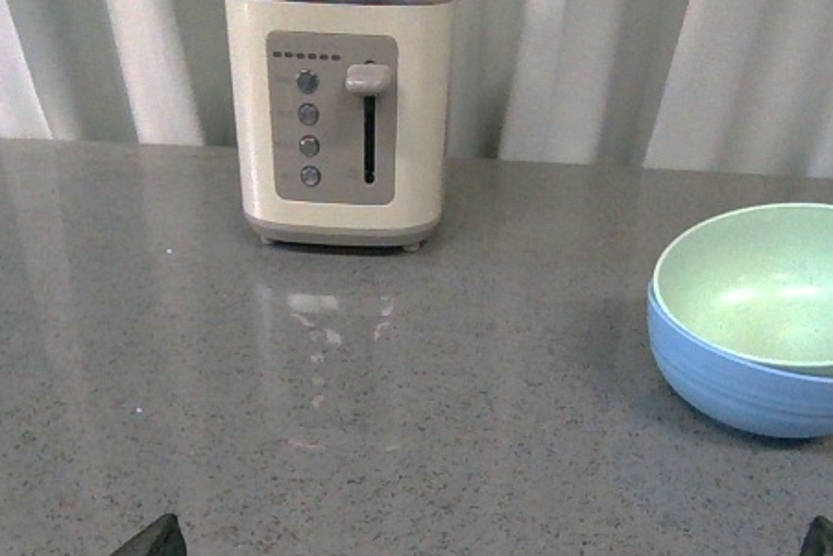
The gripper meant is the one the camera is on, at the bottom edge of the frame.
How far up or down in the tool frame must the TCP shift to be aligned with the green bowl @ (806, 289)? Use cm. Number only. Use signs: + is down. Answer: 8.9
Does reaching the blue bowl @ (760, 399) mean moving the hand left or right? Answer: right
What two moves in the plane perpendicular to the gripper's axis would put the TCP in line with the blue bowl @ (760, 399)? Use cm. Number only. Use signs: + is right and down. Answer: 14.9, 10.5
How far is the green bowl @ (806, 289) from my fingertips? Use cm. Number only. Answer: 38.4
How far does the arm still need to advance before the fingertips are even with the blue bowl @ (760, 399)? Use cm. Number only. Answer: 21.2
